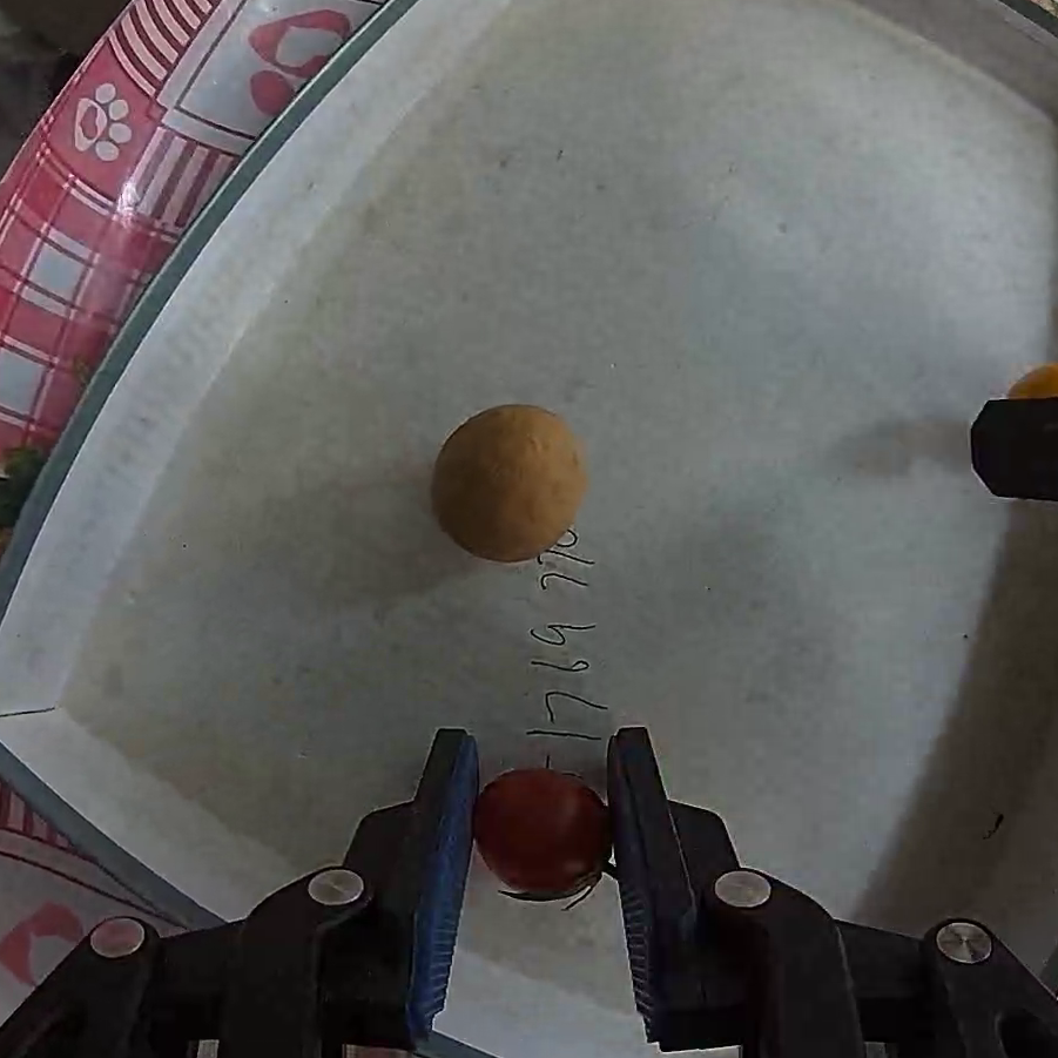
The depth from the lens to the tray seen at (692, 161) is 15.2 centimeters.
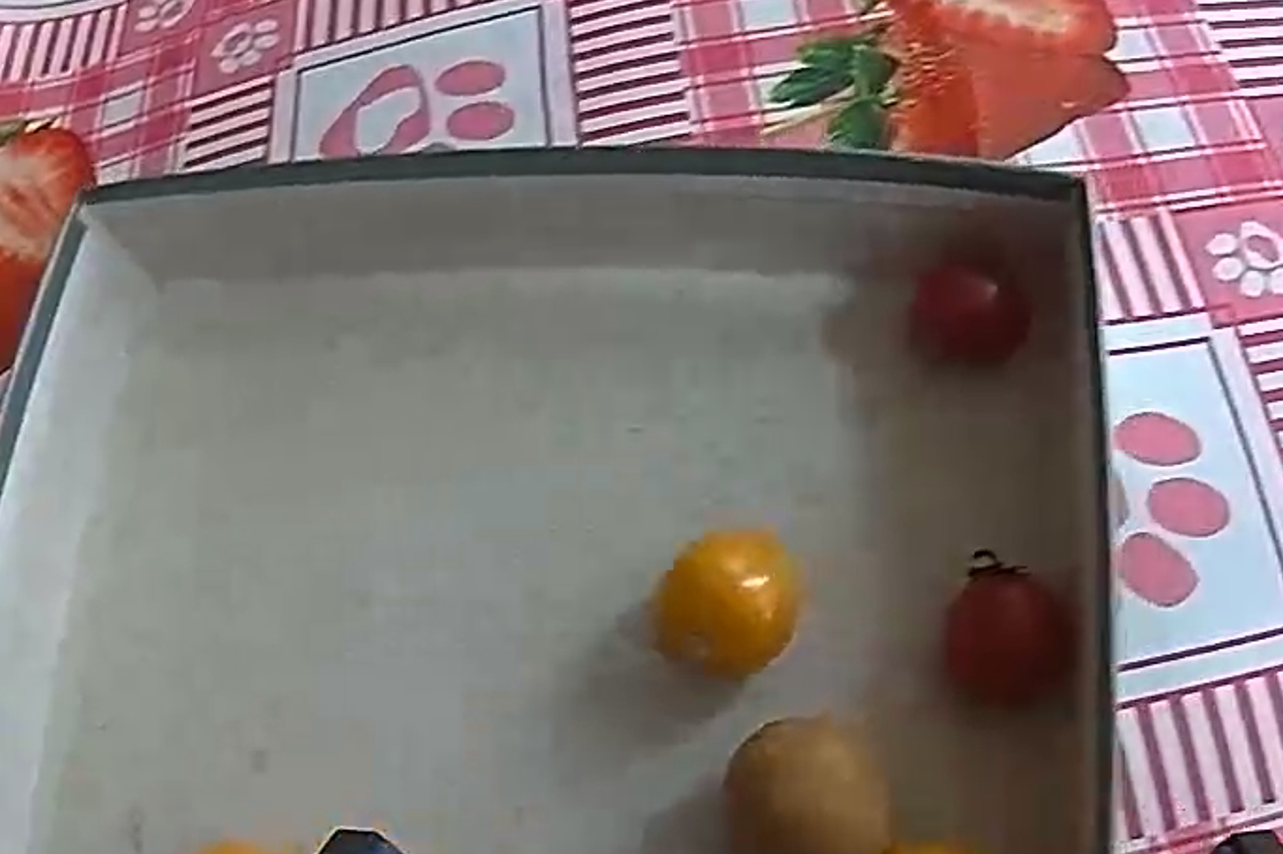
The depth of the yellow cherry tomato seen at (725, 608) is 18.7 centimeters.
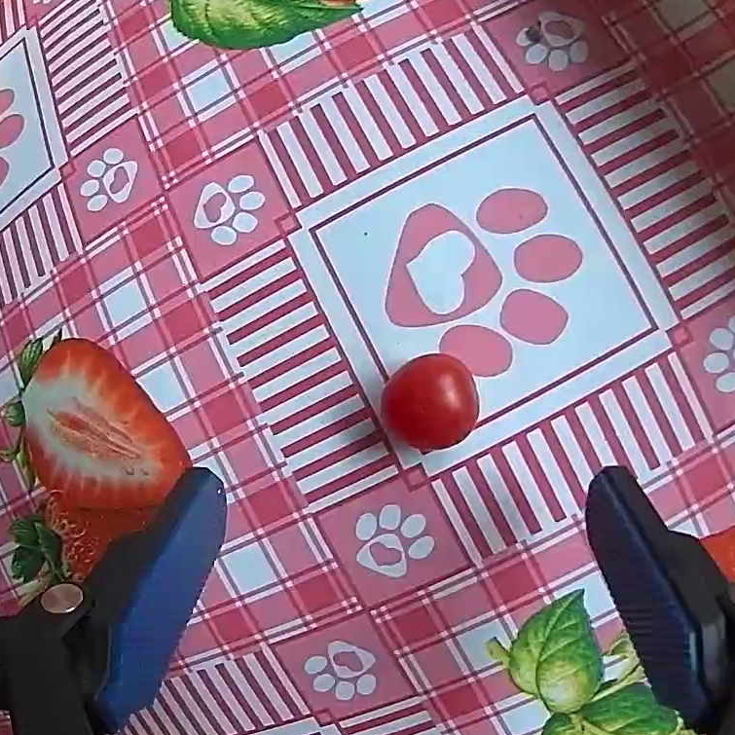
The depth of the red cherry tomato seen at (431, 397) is 12.8 centimeters.
